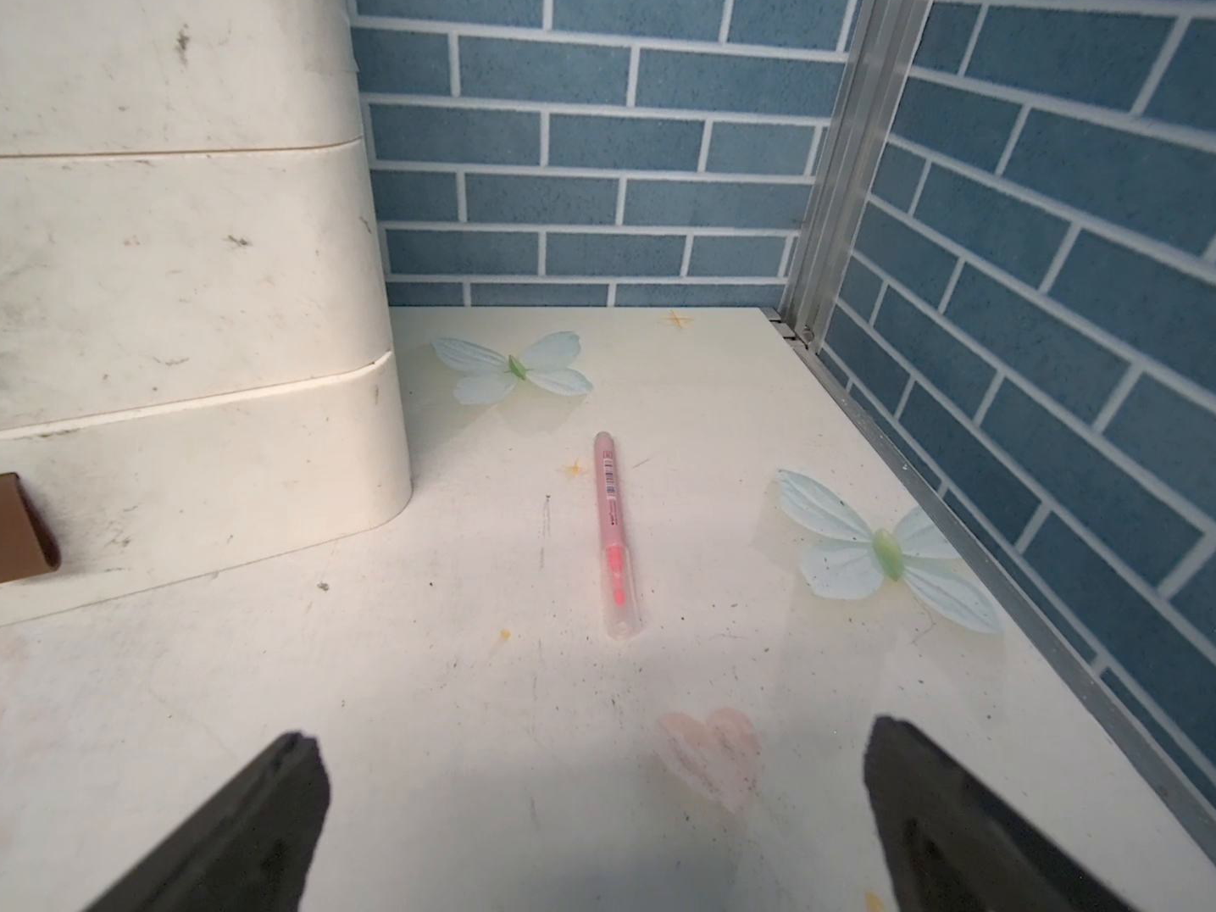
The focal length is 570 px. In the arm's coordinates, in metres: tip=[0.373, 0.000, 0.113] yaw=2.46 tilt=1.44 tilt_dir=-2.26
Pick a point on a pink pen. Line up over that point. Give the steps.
Pink pen: at (619, 603)
Going straight down, the gripper lands: below the image
Offset right in the image: about 0.021 m
Offset up in the image: about 0.111 m
Image right, in the arm's axes = (cos(yaw), sin(yaw)) = (cos(2.46), sin(2.46)) = (-0.777, 0.630)
Image up, in the arm's axes = (-sin(yaw), cos(yaw)) = (-0.630, -0.777)
Move = offset right * image right + offset up * image up = 0.021 * (-0.777, 0.630) + 0.111 * (-0.630, -0.777) = (-0.086, -0.073) m
Target = tip + move = (0.373, 0.000) + (-0.086, -0.073) = (0.287, -0.073) m
Length of the move = sqrt((-0.086)^2 + (-0.073)^2) = 0.113 m
Lined up already (within 0.02 m)? 0.113 >= 0.02, so no
